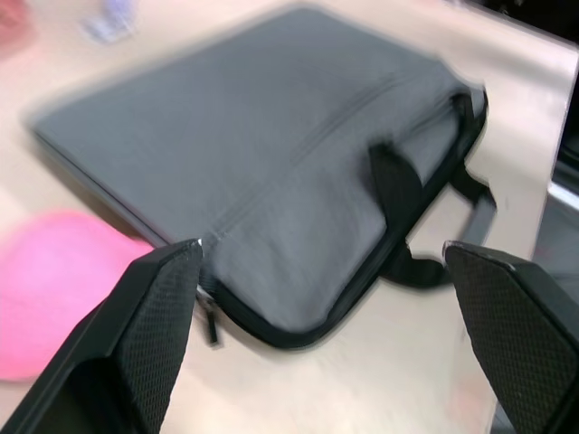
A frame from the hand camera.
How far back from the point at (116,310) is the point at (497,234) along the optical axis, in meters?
0.209
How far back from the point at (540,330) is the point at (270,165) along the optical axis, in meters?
0.188
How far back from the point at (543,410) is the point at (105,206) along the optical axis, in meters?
0.183
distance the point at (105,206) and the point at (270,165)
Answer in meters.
0.118
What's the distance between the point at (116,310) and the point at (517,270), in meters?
0.078
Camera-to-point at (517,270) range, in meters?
0.072
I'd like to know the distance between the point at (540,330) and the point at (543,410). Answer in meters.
0.014
